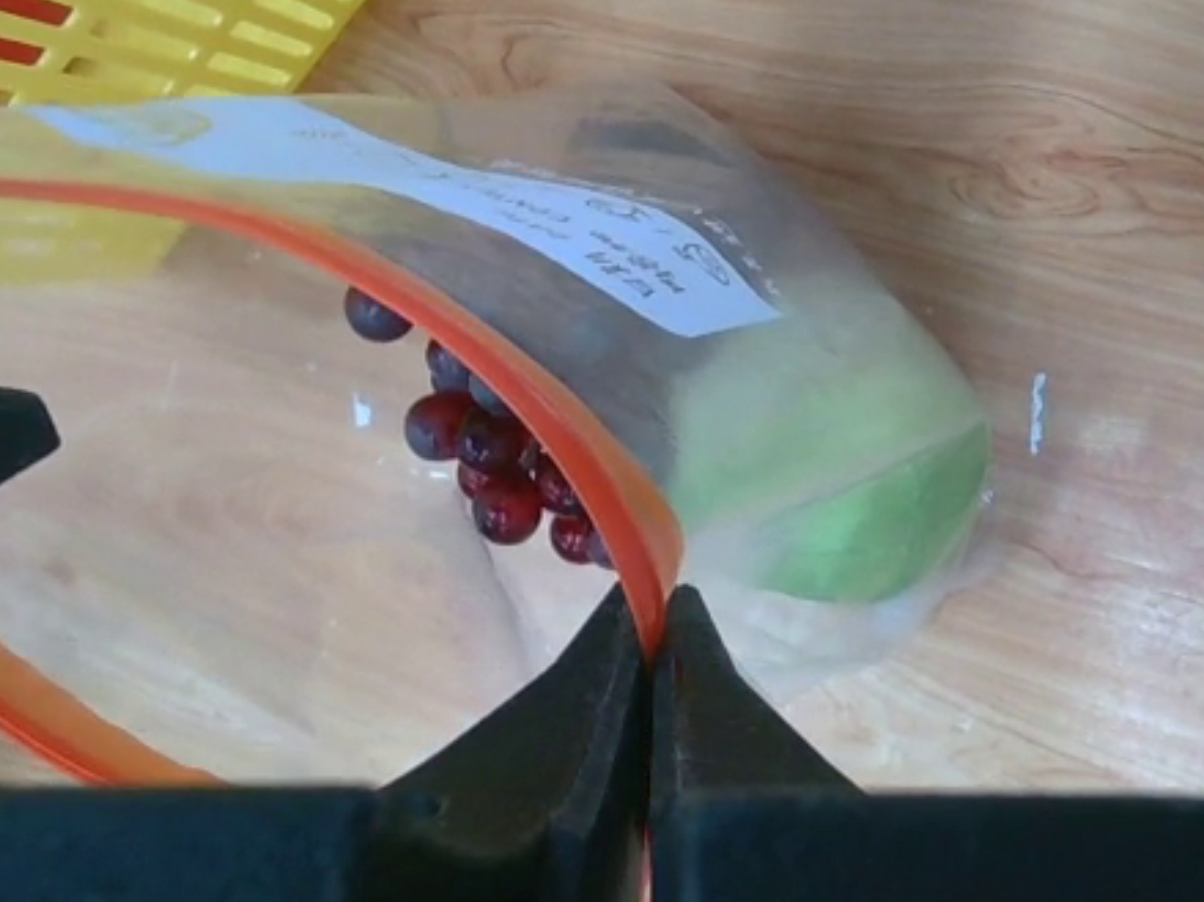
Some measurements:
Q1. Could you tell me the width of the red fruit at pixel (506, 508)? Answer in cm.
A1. Approximately 2.1 centimeters.

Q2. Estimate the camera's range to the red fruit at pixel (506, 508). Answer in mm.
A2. Looks like 303 millimeters.

